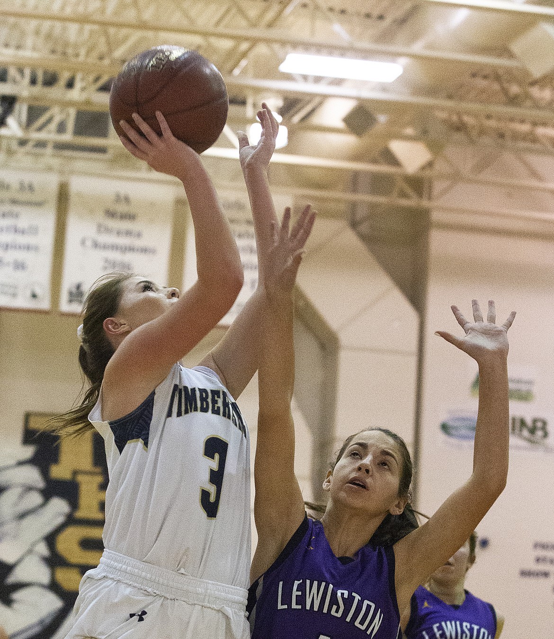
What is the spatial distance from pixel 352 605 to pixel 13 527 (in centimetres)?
1318

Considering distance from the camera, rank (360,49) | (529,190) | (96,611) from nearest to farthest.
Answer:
(96,611) < (360,49) < (529,190)

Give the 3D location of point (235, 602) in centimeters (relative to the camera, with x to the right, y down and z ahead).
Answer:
(-10, 71, 420)

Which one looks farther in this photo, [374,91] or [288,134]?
[288,134]

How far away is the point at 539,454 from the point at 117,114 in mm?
14977

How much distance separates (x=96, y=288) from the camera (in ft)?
16.3

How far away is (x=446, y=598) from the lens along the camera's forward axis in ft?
25.7

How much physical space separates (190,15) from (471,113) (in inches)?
112

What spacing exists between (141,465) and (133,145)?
0.84 metres

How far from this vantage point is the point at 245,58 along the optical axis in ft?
58.0

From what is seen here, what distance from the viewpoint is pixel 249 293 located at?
53.6 feet

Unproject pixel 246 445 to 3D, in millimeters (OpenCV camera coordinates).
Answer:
(-84, 344, 4574)

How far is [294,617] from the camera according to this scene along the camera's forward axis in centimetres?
449

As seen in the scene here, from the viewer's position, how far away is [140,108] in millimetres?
4469

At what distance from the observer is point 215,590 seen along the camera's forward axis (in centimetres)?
412

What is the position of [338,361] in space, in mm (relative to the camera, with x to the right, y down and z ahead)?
(684, 467, 18625)

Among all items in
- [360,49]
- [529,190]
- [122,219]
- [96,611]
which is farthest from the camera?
[529,190]

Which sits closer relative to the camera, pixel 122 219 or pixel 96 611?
pixel 96 611

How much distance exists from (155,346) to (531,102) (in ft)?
51.6

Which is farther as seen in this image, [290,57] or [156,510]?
[290,57]

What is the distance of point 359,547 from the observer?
16.4 feet

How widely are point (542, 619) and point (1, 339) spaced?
6689mm

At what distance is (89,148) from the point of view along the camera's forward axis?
770 inches
